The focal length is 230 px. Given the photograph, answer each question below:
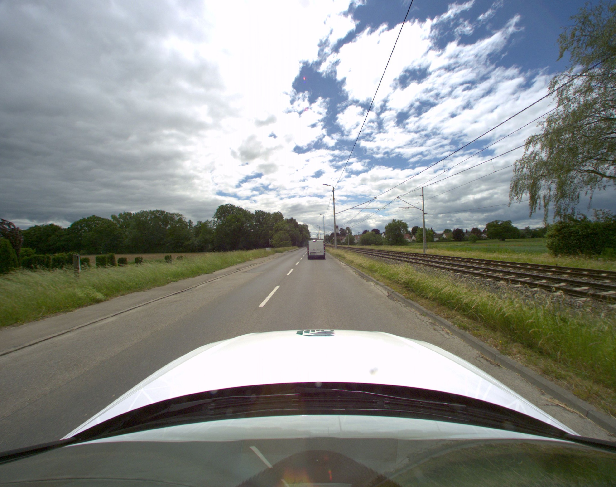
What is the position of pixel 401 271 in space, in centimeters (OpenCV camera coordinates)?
(277, 90, 718)

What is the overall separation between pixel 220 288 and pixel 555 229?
1013 inches

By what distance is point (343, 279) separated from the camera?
33.5ft

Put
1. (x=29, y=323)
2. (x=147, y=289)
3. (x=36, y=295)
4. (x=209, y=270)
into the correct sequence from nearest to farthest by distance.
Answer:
(x=29, y=323)
(x=36, y=295)
(x=147, y=289)
(x=209, y=270)

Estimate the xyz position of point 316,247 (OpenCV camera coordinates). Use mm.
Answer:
(375, 533, 22761)

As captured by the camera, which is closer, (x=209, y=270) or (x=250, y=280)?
(x=250, y=280)

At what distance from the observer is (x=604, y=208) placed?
16311mm

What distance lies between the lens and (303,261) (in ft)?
70.8

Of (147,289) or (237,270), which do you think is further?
(237,270)

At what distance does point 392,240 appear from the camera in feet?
238

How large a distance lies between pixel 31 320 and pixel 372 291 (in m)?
8.77

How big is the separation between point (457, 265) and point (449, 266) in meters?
0.46

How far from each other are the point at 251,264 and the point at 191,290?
35.3ft

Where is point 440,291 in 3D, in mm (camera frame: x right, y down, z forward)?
(2857, 1083, 5140)

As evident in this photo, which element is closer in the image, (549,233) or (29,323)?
(29,323)

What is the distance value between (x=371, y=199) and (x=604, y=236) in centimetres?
1917

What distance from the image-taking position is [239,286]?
30.1ft

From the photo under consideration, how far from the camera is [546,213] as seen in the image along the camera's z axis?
18928 mm

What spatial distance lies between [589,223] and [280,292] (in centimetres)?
2378

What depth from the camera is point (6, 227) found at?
1685 centimetres

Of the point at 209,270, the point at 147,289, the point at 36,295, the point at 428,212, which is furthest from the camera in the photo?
the point at 428,212

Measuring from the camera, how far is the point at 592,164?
54.5 ft

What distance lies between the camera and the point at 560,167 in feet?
48.9
